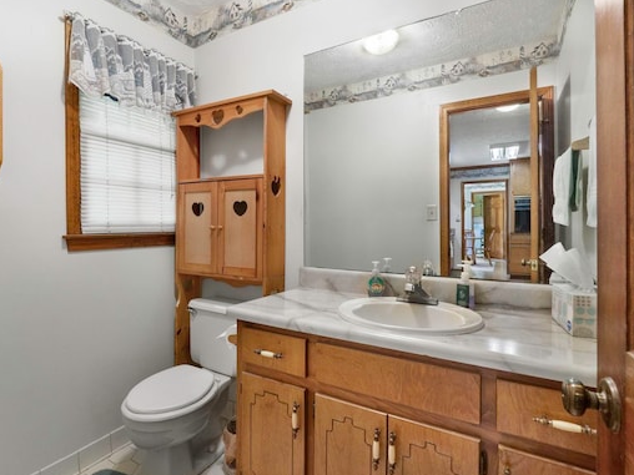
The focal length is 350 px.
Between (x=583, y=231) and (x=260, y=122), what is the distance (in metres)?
1.57

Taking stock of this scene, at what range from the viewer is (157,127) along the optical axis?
1.97m

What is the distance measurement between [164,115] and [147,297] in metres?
1.08

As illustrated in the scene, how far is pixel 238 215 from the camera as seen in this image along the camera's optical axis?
181 centimetres

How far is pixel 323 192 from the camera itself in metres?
1.83

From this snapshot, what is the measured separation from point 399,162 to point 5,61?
1735 mm

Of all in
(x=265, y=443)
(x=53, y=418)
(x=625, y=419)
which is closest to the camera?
(x=625, y=419)

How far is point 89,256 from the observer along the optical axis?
1660 mm

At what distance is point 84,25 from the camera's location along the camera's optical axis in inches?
60.5

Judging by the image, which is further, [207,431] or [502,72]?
[207,431]

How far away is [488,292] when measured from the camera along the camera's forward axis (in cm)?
146

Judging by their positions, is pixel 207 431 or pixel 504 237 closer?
pixel 504 237

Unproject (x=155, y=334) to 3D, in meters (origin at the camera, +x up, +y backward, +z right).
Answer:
(-0.57, -1.99, -0.96)

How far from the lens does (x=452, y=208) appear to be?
1.55m

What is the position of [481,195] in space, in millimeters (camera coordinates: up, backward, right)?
(179, -1500, 676)

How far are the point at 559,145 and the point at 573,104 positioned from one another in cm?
14

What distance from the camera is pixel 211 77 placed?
6.95 ft

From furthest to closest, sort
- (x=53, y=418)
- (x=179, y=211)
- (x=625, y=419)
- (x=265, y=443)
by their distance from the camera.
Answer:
(x=179, y=211) → (x=53, y=418) → (x=265, y=443) → (x=625, y=419)

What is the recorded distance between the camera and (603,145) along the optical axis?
0.58 meters

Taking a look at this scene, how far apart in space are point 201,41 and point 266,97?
0.83m

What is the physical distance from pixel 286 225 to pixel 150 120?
1.00 meters

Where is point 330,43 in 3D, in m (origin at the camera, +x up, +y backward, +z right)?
(0.99, -1.76, 0.06)

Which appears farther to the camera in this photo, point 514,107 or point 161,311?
point 161,311
